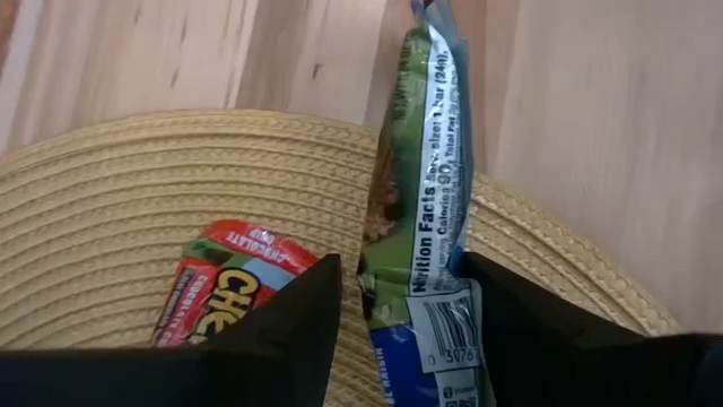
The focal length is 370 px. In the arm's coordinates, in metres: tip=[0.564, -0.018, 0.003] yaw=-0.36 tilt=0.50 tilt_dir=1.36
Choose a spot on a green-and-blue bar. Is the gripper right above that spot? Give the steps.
Green-and-blue bar: at (418, 180)
Spot straight below the gripper: (400, 267)
Error right in the image ≈ 0.004 m
Error up in the image ≈ 0.021 m
Image right, in the arm's axes = (cos(yaw), sin(yaw)) = (cos(-0.36), sin(-0.36)) = (0.936, -0.352)
Image up, in the arm's axes = (-sin(yaw), cos(yaw)) = (0.352, 0.936)
Move = error right · image right + error up · image up = 0.004 · (0.936, -0.352) + 0.021 · (0.352, 0.936) = (0.011, 0.018) m
Target = tip + move = (0.564, -0.018) + (0.011, 0.018) = (0.575, 0.000) m
Length of the move = √(0.011² + 0.018²) = 0.021 m
Lined up (within 0.02 m)? 0.021 ≥ 0.02, so no
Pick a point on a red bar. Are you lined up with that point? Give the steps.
Red bar: at (226, 282)
Spot straight below the gripper: (400, 267)
Error right in the image ≈ -0.048 m
Error up in the image ≈ -0.004 m
Image right, in the arm's axes = (cos(yaw), sin(yaw)) = (cos(-0.36), sin(-0.36)) = (0.936, -0.352)
Image up, in the arm's axes = (-sin(yaw), cos(yaw)) = (0.352, 0.936)
Move = error right · image right + error up · image up = -0.048 · (0.936, -0.352) + (-0.004) · (0.352, 0.936) = (-0.046, 0.013) m
Target = tip + move = (0.564, -0.018) + (-0.046, 0.013) = (0.518, -0.005) m
Length of the move = √((-0.046)² + 0.013²) = 0.048 m
Lined up (within 0.02 m)? 0.048 ≥ 0.02, so no
